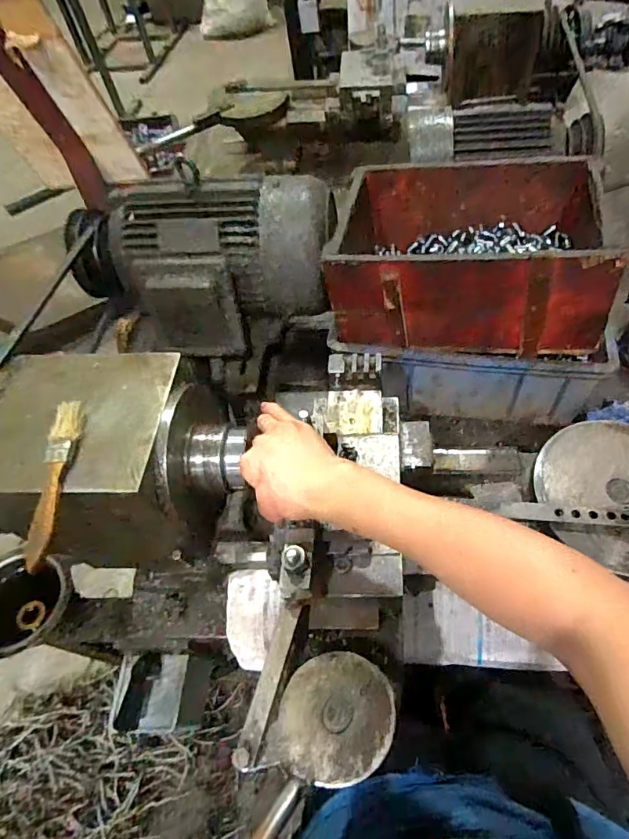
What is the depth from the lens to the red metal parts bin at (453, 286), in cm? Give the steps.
Edge pixels: (323, 259), (628, 259)
Real span across the line of sight ≈ 43.8 cm
Apparent span = 628 - 323 = 305 px
Focal length ≈ 480 px
Depth = focal length * real span / apparent span = 480 * 43.8 / 305 = 68.9 cm
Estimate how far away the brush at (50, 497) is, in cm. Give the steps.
Edge pixels: (75, 400), (26, 569)
Real span across the line of sight ≈ 14.7 cm
Apparent span = sqrt((75 - 26)^2 + (569 - 400)^2) = 176 px
Depth = focal length * real span / apparent span = 480 * 14.7 / 176 = 40.1 cm
